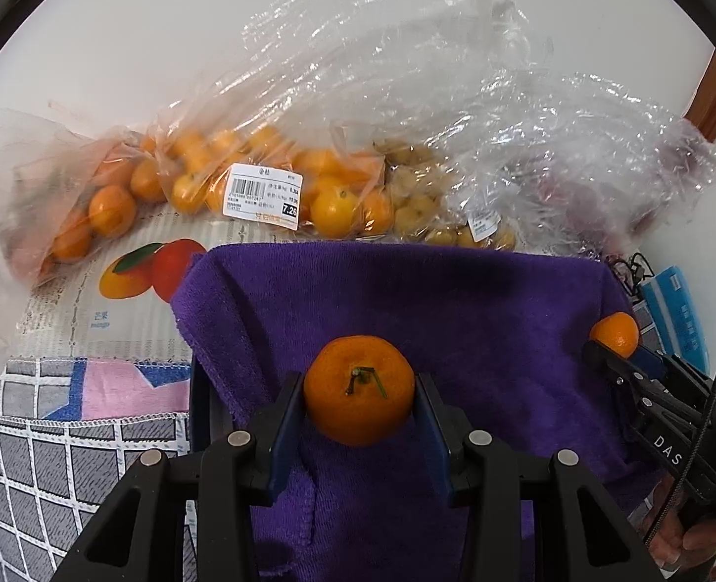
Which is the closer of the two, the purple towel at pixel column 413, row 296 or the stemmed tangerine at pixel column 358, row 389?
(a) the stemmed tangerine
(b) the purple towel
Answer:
(a)
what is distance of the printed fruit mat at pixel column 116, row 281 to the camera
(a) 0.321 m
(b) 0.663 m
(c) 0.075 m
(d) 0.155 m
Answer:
(d)
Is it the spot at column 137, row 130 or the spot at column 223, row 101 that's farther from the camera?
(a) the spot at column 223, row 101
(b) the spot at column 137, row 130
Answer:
(b)
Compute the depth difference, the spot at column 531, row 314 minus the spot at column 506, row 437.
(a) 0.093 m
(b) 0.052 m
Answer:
(b)
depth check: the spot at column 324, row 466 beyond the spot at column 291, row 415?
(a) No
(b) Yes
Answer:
(b)
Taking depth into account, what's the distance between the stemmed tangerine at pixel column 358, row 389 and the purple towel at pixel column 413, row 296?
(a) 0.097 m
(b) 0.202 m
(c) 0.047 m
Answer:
(a)
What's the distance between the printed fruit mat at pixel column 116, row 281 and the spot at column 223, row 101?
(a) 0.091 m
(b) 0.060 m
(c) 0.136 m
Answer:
(c)
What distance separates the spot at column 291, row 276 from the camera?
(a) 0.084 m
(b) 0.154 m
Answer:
(b)
